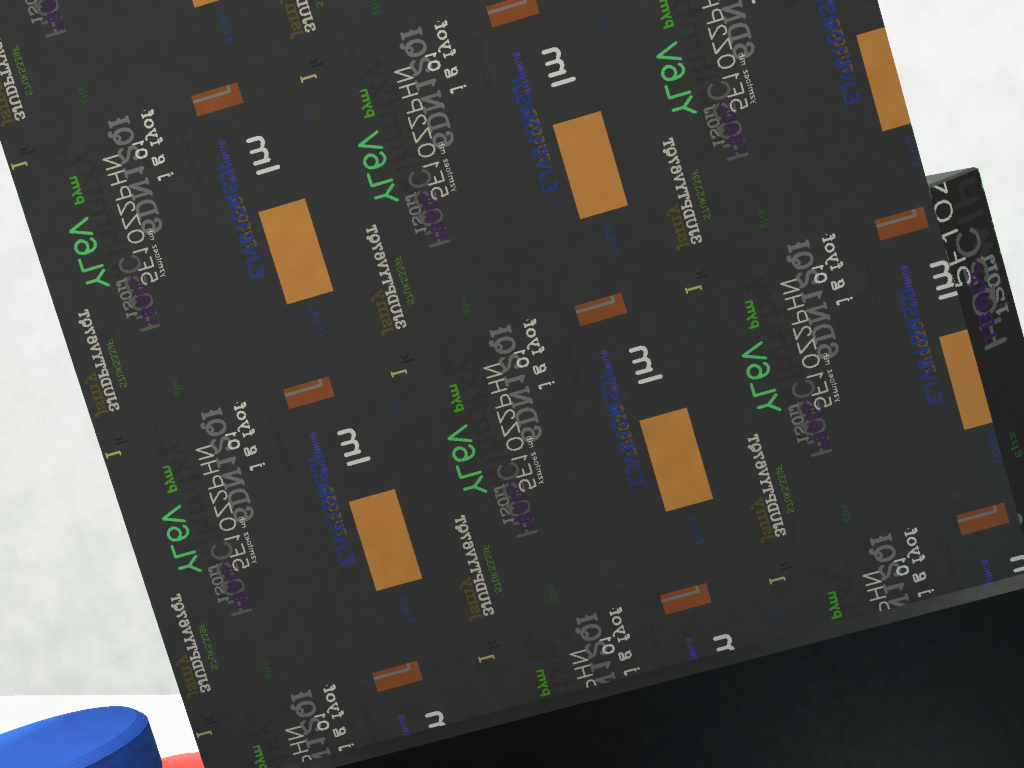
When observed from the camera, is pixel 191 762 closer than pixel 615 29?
No

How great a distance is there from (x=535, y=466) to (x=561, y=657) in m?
0.04

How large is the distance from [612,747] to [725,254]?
0.447ft

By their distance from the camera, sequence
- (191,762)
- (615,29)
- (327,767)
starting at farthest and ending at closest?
1. (191,762)
2. (615,29)
3. (327,767)

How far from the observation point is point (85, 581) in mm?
3415

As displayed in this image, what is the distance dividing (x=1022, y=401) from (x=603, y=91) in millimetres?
195

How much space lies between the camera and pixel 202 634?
21.41 inches

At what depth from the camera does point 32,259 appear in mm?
3352

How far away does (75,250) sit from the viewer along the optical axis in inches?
20.93

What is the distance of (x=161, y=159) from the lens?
52.7cm

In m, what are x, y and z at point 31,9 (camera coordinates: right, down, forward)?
(-0.106, -0.083, 0.524)

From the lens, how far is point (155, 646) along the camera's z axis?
11.251 ft

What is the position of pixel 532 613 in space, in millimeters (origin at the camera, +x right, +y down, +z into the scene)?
(5, 52, 537)

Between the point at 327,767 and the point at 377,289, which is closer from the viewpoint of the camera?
the point at 327,767

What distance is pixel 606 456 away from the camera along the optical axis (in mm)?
530

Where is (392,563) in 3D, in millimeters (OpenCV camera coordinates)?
(-27, 41, 538)

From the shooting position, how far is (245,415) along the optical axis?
53.5cm

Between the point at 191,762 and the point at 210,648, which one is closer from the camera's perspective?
the point at 210,648

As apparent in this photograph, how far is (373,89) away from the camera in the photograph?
52.1 centimetres

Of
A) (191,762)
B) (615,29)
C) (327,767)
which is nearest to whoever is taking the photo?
(327,767)

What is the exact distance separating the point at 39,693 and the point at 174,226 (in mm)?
3009

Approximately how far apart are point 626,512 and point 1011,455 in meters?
0.16
